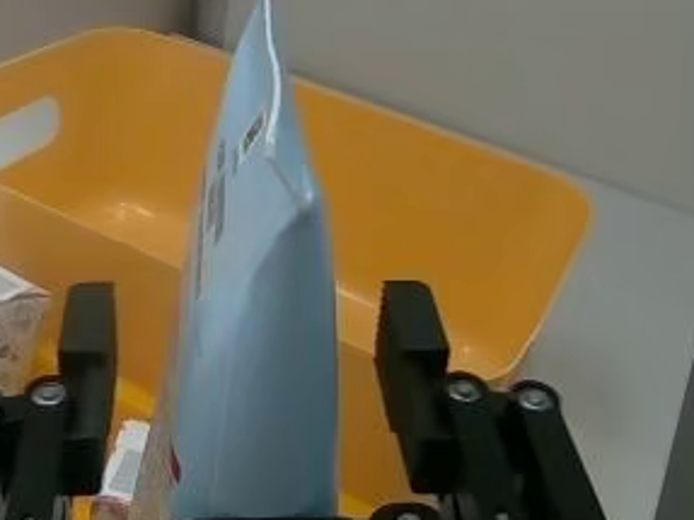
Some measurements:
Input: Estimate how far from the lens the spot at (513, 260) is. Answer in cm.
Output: Approx. 49.4 centimeters.
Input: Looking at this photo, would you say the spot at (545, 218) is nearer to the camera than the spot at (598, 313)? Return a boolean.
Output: True
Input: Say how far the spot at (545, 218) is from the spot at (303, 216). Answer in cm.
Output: Approx. 36.4 centimeters.
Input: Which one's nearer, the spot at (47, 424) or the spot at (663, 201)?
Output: The spot at (47, 424).
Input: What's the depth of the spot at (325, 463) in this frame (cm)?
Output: Approx. 14.2 centimeters.
